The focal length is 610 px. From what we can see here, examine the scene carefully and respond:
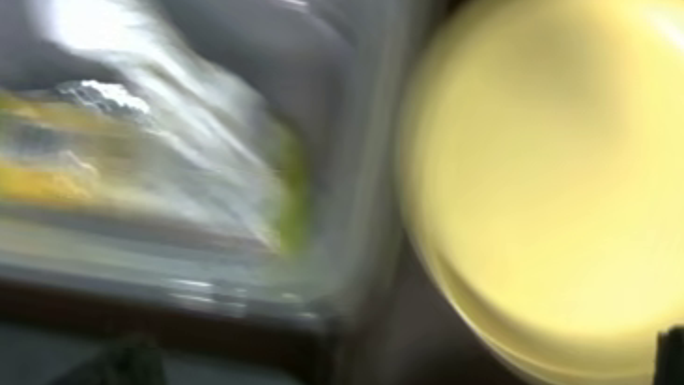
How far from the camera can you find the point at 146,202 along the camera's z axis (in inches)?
9.70

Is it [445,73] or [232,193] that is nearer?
[232,193]

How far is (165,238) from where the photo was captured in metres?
0.270

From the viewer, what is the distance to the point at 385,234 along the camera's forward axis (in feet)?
0.900

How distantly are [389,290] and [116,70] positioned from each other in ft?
0.495

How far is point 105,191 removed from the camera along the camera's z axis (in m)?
0.244

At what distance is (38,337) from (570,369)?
230 millimetres

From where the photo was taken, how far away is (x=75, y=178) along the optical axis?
0.792 ft

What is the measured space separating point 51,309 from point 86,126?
0.082 metres

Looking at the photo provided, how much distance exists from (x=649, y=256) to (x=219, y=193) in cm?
19.7

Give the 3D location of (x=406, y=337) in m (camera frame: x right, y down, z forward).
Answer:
(0.029, 0.064, 0.273)

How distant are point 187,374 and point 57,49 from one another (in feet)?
0.494

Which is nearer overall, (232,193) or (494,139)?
(232,193)

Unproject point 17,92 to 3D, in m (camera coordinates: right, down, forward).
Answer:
(-0.138, -0.043, 0.271)

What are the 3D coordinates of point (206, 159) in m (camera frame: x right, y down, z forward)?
(-0.051, -0.013, 0.239)

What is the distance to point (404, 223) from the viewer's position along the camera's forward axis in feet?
0.903

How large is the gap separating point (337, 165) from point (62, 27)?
123mm

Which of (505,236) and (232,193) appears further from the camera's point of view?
(505,236)

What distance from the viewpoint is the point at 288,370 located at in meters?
0.271

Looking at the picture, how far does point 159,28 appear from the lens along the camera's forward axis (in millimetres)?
240

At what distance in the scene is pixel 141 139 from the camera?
9.42 inches
